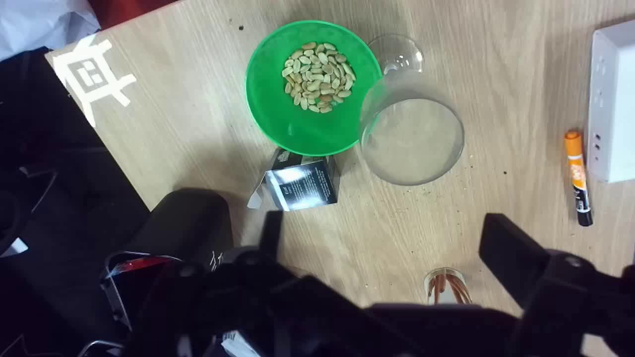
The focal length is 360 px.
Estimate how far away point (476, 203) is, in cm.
55.5
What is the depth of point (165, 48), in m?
0.489
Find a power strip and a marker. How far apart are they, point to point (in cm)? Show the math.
Power strip: pixel (617, 106), depth: about 39.5 cm
Marker: pixel (578, 179), depth: about 49.2 cm
Gap across the image: about 8.3 cm
Depth gap = 49.2 - 39.5 = 9.7 cm
Distance = sqrt(gap across the image^2 + depth gap^2) = sqrt(8.3^2 + 9.7^2) = 12.8 cm
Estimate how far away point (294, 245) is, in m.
0.652
